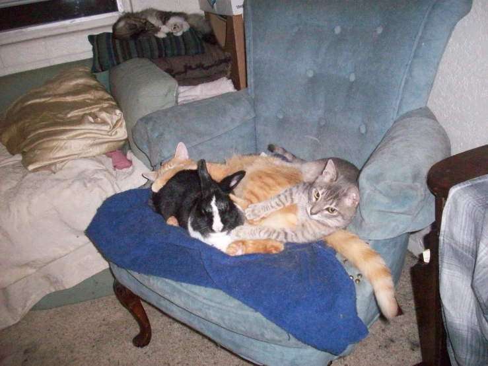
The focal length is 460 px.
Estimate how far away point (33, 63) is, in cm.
190.7
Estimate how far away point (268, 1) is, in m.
1.309
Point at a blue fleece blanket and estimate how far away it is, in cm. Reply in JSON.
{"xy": [245, 278], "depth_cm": 94.4}
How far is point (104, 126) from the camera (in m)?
1.450
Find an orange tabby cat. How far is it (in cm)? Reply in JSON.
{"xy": [270, 186], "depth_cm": 118.2}
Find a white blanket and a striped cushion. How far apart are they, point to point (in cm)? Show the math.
White blanket: at (204, 90), depth ≈ 174.2 cm
Striped cushion: at (140, 48), depth ≈ 169.4 cm
Gap in the image plane ≈ 27.0 cm
Depth gap = 174.2 - 169.4 = 4.8 cm
Straight-line distance = sqrt(gap in the image plane^2 + depth gap^2) = sqrt(27.0^2 + 4.8^2) = 27.4 cm
